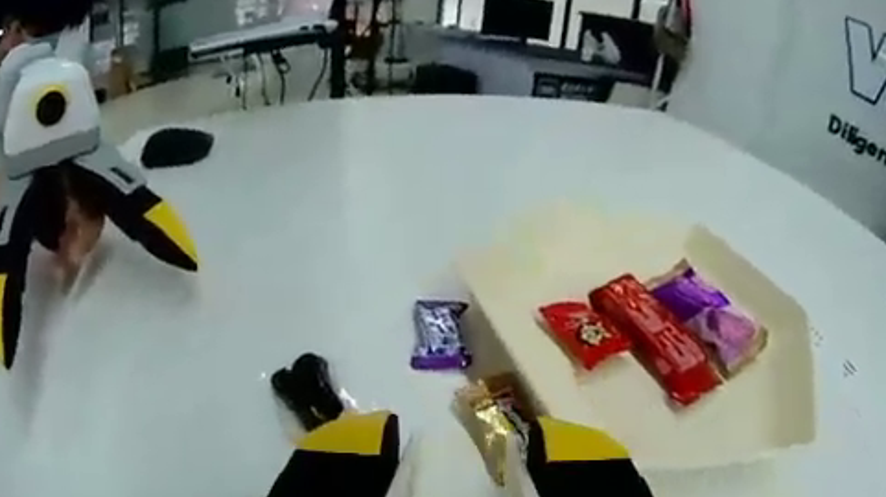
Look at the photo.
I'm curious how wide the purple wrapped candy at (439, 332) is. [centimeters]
about 2.3cm
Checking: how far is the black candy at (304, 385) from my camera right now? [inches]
about 5.7in
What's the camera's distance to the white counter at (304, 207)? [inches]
about 11.4in
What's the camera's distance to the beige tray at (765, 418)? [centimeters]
about 13.2cm
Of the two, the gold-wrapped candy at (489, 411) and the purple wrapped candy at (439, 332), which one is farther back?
the purple wrapped candy
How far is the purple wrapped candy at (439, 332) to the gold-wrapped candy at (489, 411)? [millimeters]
about 48mm
